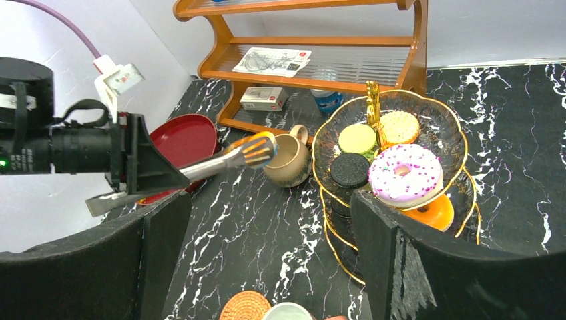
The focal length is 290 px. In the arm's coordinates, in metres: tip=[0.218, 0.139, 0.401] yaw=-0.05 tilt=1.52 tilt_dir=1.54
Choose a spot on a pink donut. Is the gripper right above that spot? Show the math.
Pink donut: pixel (406, 169)
Going straight down, the gripper lands at: (373, 315)
Gap right in the image ≈ 0.082 m
Gap up in the image ≈ 0.082 m
Image right, in the arm's axes = (cos(yaw), sin(yaw)) = (cos(-0.05), sin(-0.05)) = (0.999, -0.050)
Image up, in the arm's axes = (-sin(yaw), cos(yaw)) = (0.050, 0.999)
Move = gap right × image right + gap up × image up = 0.082 × (0.999, -0.050) + 0.082 × (0.050, 0.999) = (0.086, 0.078) m
Target = tip + move = (0.218, 0.139) + (0.086, 0.078) = (0.304, 0.217) m
Length of the move = √(0.086² + 0.078²) = 0.116 m
Lined up (within 0.02 m)? 0.116 ≥ 0.02, so no
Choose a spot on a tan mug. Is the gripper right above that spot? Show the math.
Tan mug: pixel (288, 170)
Going straight down, the gripper lands at: (373, 315)
Gap right in the image ≈ -0.100 m
Gap up in the image ≈ 0.246 m
Image right, in the arm's axes = (cos(yaw), sin(yaw)) = (cos(-0.05), sin(-0.05)) = (0.999, -0.050)
Image up, in the arm's axes = (-sin(yaw), cos(yaw)) = (0.050, 0.999)
Move = gap right × image right + gap up × image up = -0.100 × (0.999, -0.050) + 0.246 × (0.050, 0.999) = (-0.088, 0.251) m
Target = tip + move = (0.218, 0.139) + (-0.088, 0.251) = (0.130, 0.390) m
Length of the move = √((-0.088)² + 0.251²) = 0.266 m
Lined up (within 0.02 m)? 0.266 ≥ 0.02, so no
